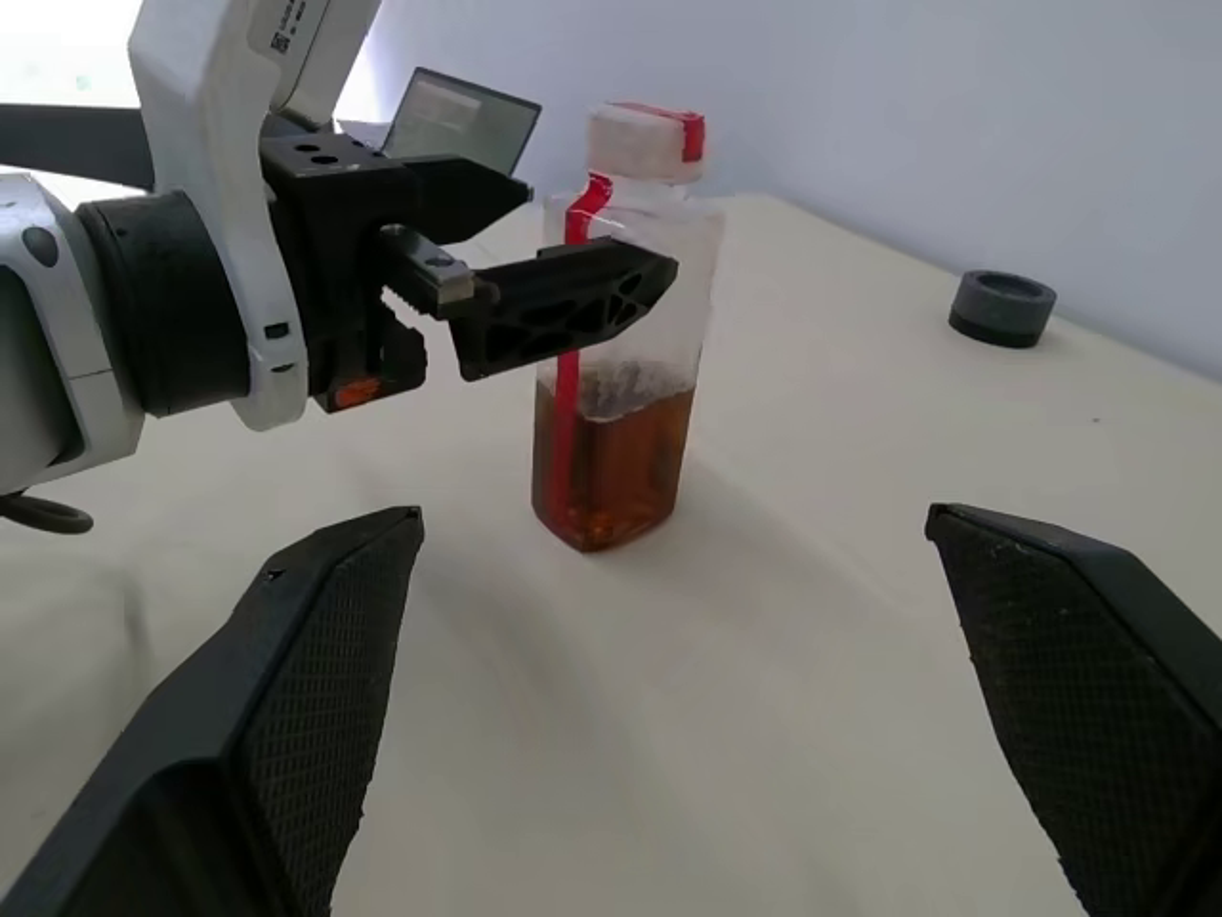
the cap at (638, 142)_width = 2.1 centimeters
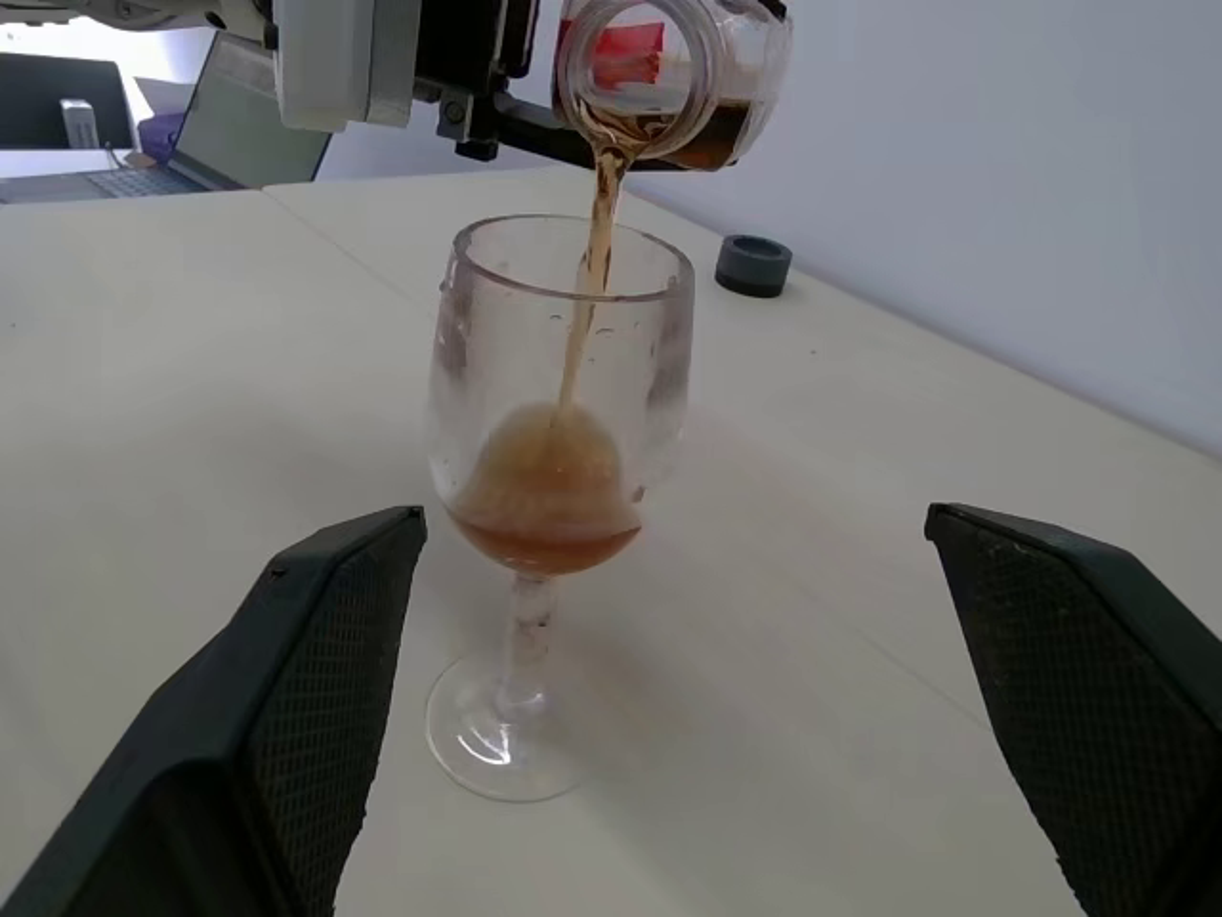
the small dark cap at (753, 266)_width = 6.1 centimeters
